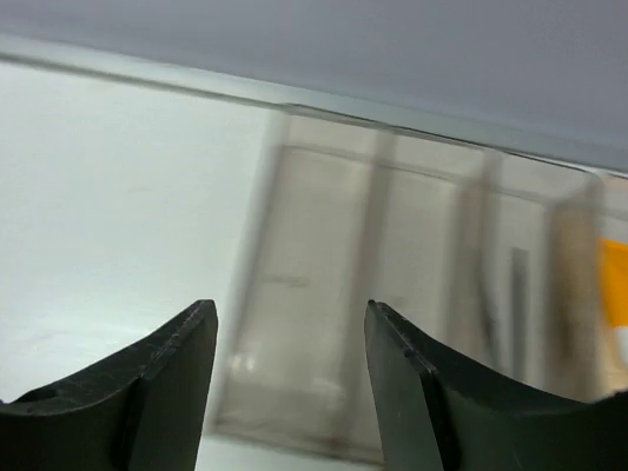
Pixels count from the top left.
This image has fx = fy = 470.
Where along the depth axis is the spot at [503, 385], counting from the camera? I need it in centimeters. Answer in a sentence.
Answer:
The spot at [503, 385] sits 8.0 cm from the camera.
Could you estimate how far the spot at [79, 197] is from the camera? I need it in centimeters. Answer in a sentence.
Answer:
The camera sees the spot at [79, 197] at a depth of 34.2 cm.
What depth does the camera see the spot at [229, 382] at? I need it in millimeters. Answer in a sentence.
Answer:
The depth of the spot at [229, 382] is 320 mm.
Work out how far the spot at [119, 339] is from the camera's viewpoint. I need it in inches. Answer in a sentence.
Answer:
The camera is separated from the spot at [119, 339] by 12.5 in.
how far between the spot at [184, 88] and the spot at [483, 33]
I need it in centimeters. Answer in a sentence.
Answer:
The real-world distance between the spot at [184, 88] and the spot at [483, 33] is approximately 23.5 cm.
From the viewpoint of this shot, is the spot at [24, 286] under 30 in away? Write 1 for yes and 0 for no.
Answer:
1
